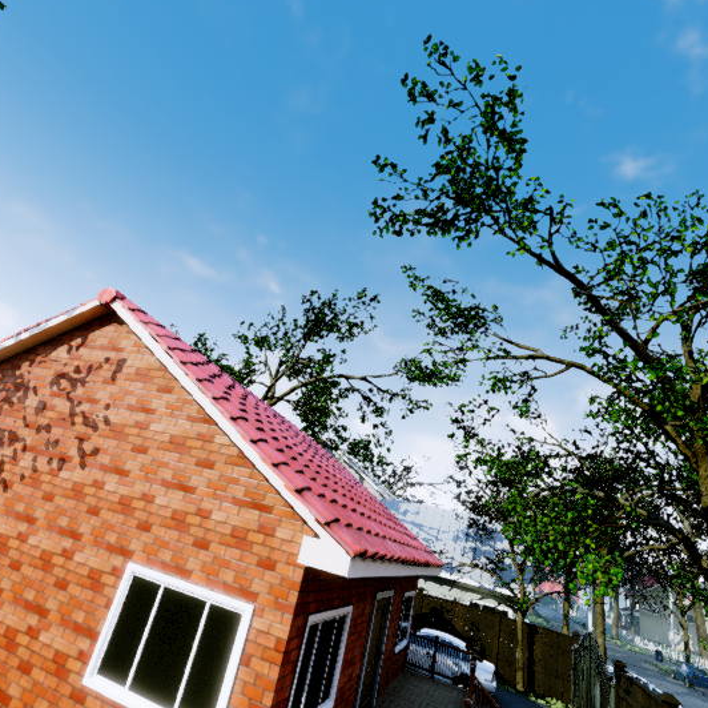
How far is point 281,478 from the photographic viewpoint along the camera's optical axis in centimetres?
535

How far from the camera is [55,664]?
17.6 feet

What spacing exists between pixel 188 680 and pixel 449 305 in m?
12.1

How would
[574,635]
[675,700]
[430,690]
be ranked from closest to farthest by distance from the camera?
[675,700] < [430,690] < [574,635]

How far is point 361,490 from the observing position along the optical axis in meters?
12.5

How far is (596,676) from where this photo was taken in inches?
529

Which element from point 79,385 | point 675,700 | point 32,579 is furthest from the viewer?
point 675,700

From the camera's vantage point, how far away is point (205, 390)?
6.28 metres

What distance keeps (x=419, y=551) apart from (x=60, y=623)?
7.85 m

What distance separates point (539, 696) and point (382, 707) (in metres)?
12.0

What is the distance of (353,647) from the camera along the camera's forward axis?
733 cm

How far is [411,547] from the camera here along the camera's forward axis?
10080 millimetres

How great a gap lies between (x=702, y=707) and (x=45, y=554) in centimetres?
3567

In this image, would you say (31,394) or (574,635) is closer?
(31,394)

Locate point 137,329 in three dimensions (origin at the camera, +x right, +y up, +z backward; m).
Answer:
(-3.75, 0.42, -7.26)

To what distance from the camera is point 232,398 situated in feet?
23.1

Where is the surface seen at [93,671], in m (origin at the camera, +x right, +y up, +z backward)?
(-3.26, -3.98, -5.21)

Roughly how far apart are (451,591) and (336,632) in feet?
55.5

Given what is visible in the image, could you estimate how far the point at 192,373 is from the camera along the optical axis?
6.55 meters

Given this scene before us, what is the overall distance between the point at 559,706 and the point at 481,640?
3.27 meters

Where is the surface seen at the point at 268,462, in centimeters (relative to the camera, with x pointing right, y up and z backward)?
(-112, -142, -549)

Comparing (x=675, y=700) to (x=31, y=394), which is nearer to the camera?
(x=31, y=394)

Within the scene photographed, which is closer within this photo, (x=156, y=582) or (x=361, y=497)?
(x=156, y=582)
